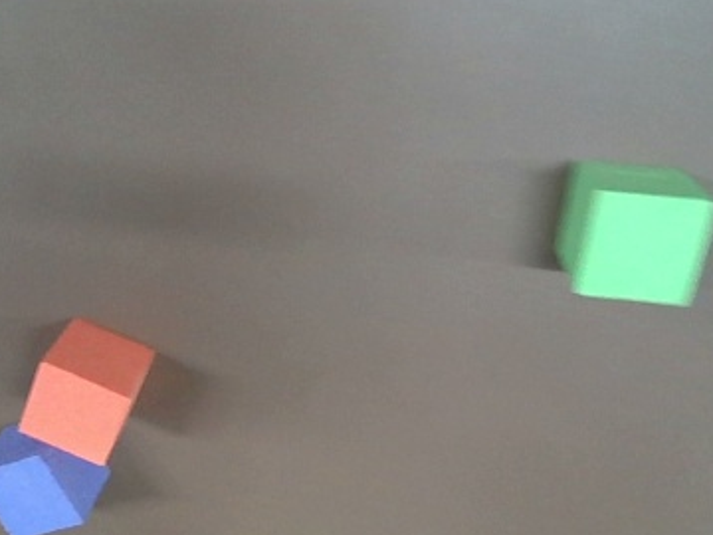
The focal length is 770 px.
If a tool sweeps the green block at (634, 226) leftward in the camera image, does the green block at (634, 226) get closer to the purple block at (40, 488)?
yes

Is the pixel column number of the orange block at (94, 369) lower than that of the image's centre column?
yes

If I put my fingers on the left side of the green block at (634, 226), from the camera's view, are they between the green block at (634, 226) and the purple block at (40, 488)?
yes

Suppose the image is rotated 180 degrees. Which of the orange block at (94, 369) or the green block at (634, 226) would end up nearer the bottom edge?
the green block

